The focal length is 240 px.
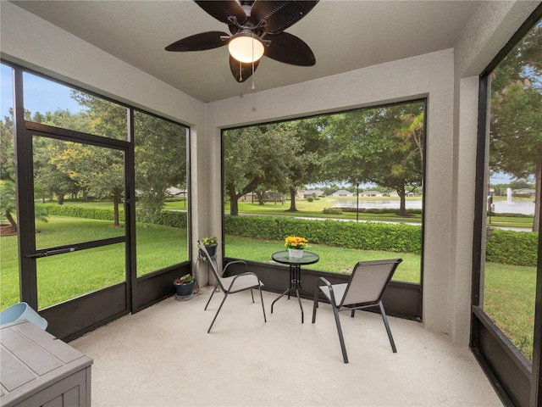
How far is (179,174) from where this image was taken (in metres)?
3.54

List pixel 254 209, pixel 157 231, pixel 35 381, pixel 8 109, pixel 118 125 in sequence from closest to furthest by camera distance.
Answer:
pixel 35 381 → pixel 8 109 → pixel 118 125 → pixel 157 231 → pixel 254 209

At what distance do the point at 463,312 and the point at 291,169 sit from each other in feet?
9.39

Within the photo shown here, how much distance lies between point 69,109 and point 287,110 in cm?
235

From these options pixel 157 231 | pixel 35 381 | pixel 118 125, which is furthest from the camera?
pixel 157 231

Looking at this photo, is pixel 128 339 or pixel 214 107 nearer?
pixel 128 339

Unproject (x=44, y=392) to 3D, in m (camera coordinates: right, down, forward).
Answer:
(-0.83, 0.69, 0.87)

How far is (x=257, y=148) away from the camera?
4.25 m

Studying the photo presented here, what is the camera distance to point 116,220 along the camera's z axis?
2.72 meters

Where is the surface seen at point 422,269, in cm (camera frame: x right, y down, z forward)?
(168, 73, 263)

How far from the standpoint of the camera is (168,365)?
76.1 inches

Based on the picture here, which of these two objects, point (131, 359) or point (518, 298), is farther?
point (131, 359)

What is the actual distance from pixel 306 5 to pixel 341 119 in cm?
245

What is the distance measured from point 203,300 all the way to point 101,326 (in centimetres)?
113

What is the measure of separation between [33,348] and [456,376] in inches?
106

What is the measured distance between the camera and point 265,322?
2.60 m

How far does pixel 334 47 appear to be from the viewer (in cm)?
233

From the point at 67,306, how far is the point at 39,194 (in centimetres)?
108

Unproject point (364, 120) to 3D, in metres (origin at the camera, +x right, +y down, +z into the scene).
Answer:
(1.35, -1.20, 3.43)

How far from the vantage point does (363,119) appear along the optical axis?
3.42m

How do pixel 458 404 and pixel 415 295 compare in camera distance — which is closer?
pixel 458 404

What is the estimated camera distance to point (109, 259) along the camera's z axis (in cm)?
267

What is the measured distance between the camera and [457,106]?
7.22 ft
